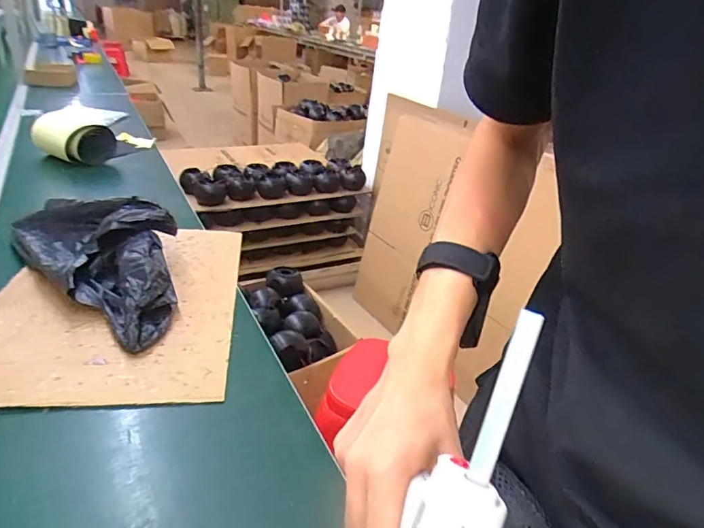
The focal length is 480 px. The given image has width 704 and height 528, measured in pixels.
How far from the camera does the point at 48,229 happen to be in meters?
0.871

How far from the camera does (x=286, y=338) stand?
4.320ft

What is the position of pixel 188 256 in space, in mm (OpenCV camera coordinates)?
(-311, -14, 915)

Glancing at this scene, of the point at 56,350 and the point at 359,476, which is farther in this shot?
the point at 56,350

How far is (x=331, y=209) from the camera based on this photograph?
7.131ft

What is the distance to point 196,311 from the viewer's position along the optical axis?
78.0 cm

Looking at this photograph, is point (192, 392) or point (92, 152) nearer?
point (192, 392)

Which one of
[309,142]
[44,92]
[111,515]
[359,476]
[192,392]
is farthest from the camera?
[309,142]

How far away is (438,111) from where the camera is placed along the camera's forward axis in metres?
1.768

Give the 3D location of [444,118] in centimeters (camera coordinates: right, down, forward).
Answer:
(34.0, -53.4, 175.3)

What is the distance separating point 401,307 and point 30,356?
1410mm

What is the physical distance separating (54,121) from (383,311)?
133.1 cm

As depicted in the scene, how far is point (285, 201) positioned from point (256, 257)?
0.273 m

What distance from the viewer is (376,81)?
2.186 metres

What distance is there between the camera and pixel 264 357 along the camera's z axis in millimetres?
695

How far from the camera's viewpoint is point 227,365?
0.681 metres

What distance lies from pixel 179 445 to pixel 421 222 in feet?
4.503

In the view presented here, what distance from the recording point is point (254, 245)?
2044mm

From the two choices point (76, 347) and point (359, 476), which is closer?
point (359, 476)

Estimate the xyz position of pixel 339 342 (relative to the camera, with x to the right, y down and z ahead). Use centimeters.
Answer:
(-4.0, 25.0, 152.9)

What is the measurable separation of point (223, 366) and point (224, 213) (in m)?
1.320

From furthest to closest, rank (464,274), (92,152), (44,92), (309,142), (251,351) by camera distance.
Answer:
(309,142) → (44,92) → (92,152) → (251,351) → (464,274)

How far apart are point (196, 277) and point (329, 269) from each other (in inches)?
51.84
